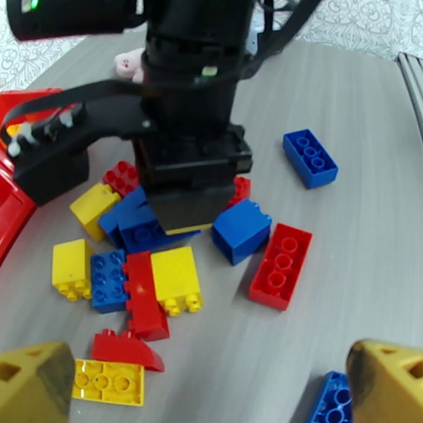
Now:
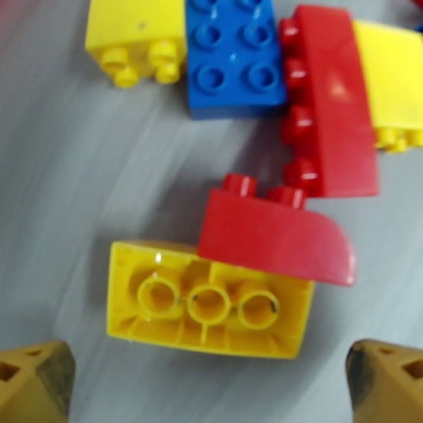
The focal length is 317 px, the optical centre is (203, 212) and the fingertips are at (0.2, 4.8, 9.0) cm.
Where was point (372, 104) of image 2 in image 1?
[156, 291]
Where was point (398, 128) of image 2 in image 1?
[173, 297]
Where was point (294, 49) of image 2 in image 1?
[129, 276]
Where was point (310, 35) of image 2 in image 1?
[129, 269]
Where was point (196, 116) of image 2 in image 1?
[101, 312]
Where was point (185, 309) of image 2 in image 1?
[93, 384]
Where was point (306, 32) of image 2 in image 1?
[128, 268]
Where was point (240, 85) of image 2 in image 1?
[110, 295]
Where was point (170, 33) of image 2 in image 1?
[81, 278]
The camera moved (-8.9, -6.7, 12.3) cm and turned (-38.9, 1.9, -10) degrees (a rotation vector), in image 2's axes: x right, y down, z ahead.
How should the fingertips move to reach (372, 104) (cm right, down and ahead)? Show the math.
In image 1: (156, 291)
Lens distortion: too large to triangulate
Depth by eye ≈ 8.2 cm
Right of the camera ≈ 5.2 cm
Down from the camera ≈ -3.3 cm
Offset = (right, down, depth) - fingertips = (5.2, -3.3, 8.2) - (0.2, 4.8, 9.0) = (5.0, -8.1, -0.8) cm
Between the fingers? no
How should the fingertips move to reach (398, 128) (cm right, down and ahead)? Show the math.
In image 1: (173, 297)
Lens distortion: too large to triangulate
Depth by eye ≈ 8.4 cm
Right of the camera ≈ 6.3 cm
Down from the camera ≈ -2.7 cm
Offset = (right, down, depth) - fingertips = (6.3, -2.7, 8.4) - (0.2, 4.8, 9.0) = (6.1, -7.5, -0.6) cm
Between the fingers? no
